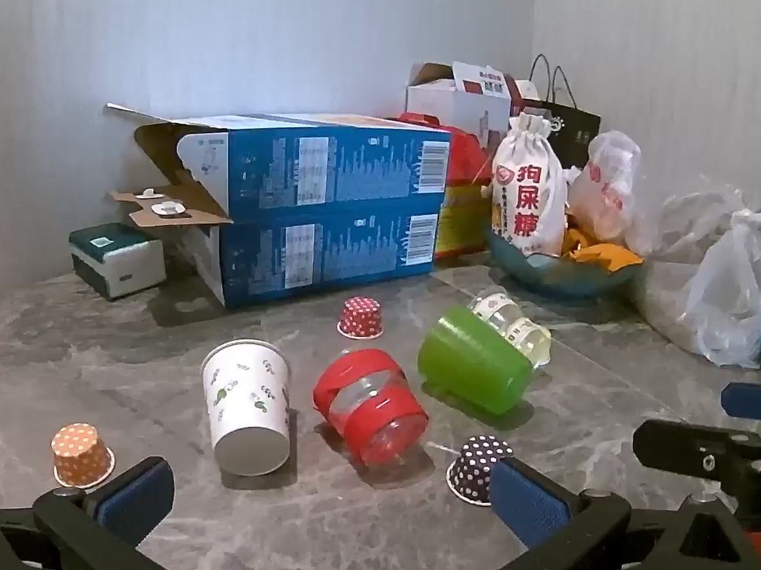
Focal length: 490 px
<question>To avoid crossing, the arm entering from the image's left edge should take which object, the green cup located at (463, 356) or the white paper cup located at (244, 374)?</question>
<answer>the white paper cup</answer>
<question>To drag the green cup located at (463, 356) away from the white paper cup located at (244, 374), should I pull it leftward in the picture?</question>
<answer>no</answer>
